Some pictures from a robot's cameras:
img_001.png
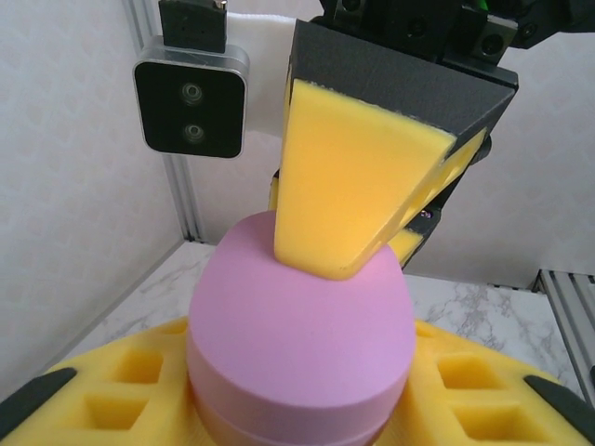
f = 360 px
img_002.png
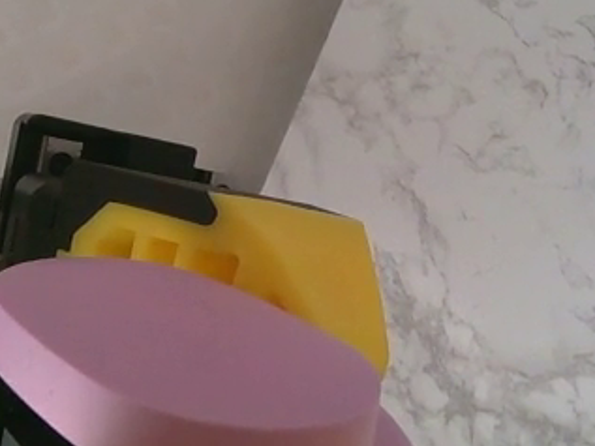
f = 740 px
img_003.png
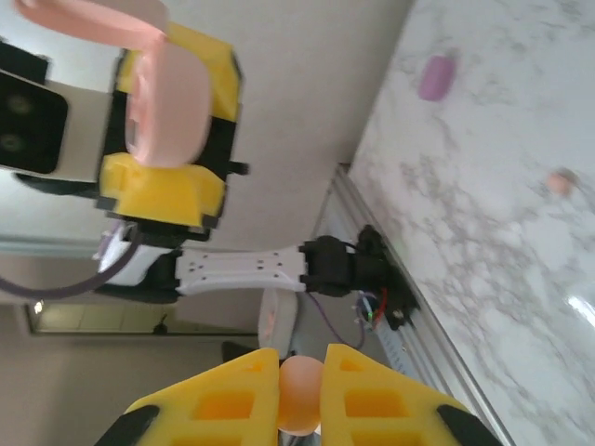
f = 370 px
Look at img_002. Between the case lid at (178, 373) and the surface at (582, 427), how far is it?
418 millimeters
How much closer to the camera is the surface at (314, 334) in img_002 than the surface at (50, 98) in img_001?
410 millimeters
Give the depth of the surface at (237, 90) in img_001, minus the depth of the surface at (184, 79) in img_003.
32 millimeters
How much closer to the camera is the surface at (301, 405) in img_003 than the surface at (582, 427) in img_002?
359 millimeters
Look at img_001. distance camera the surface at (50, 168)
524 millimeters
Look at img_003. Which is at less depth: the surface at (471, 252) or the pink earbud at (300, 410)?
The pink earbud at (300, 410)
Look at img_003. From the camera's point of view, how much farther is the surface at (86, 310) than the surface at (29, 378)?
502 millimeters
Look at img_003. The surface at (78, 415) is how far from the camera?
2521 millimeters
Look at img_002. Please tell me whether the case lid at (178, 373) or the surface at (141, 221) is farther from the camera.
The surface at (141, 221)
